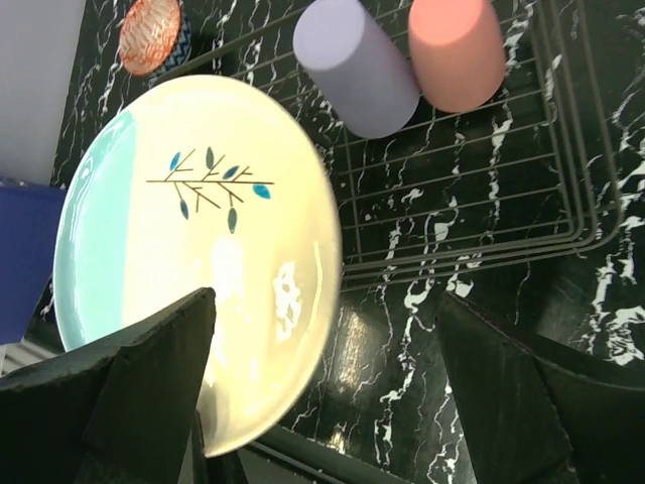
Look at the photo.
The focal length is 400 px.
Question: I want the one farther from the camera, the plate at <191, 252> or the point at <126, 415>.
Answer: The plate at <191, 252>

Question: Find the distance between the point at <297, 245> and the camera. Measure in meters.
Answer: 0.191 meters

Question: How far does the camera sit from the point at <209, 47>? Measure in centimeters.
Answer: 55.4 centimeters

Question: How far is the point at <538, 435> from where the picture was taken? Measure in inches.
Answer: 3.0 inches

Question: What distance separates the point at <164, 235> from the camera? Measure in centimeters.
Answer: 22.9 centimeters

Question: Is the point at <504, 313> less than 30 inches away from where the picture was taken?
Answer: Yes

